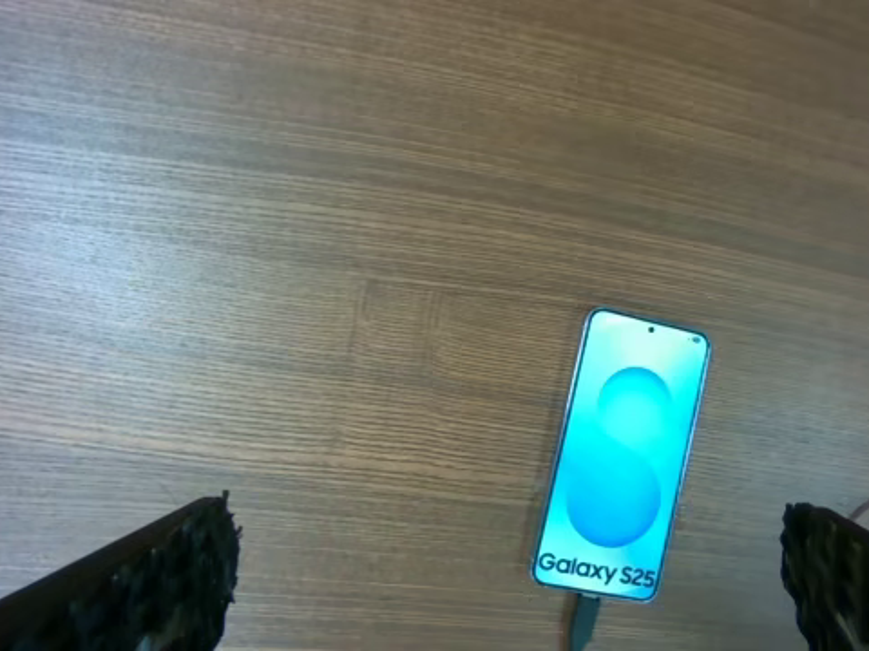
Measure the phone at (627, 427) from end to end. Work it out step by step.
Physical span ≈ 14.6 cm
Endpoints: (591, 593), (652, 320)
Span in the image = √((652 − 591)² + (593 − 320)²) = 280 px
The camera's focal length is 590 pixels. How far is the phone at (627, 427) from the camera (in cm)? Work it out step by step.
Depth = focal length × physical span / span in the image = 590 × 14.6 / 280 = 30.8 cm
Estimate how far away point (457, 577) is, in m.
0.300
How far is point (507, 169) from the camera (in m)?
0.309
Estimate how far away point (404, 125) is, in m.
0.300
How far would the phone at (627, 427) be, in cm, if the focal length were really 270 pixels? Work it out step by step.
Depth = focal length × physical span / span in the image = 270 × 14.6 / 280 = 14.1 cm
